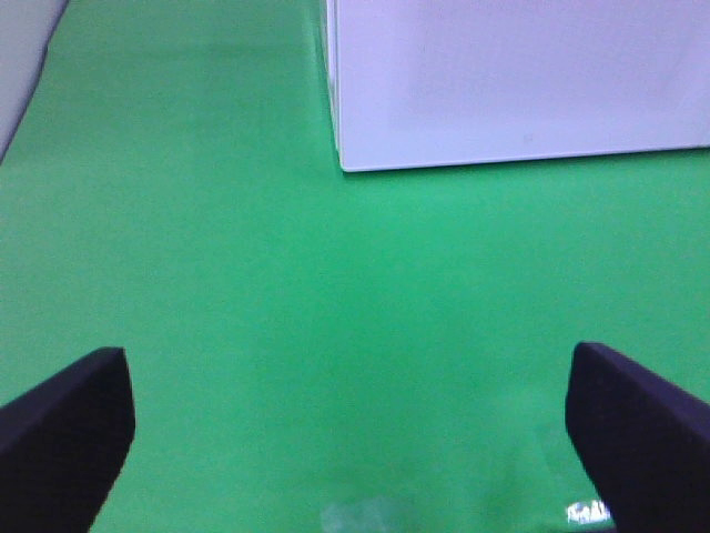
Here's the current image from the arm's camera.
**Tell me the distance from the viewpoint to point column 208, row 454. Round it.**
It's 37 cm away.

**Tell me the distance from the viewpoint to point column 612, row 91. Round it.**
It's 47 cm away.

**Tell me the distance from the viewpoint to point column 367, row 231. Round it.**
It's 48 cm away.

